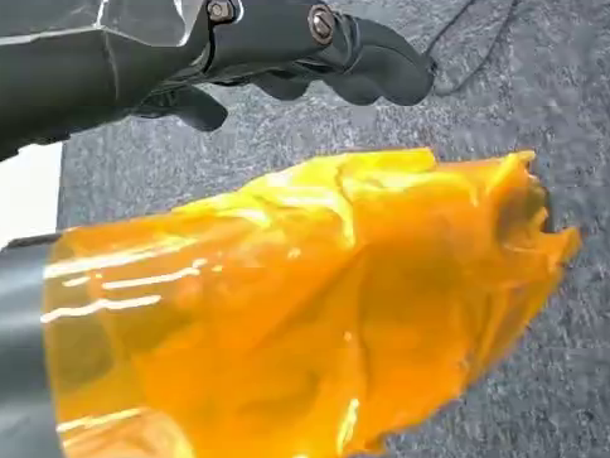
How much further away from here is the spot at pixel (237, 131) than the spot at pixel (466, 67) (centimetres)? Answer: About 19.8 cm further away.
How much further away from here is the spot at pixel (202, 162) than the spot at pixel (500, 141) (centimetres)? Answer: About 27.2 cm further away.
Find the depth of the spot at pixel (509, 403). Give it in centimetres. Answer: That's 54.7 cm.
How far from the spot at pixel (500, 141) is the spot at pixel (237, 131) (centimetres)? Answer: About 40.6 cm, straight-line.
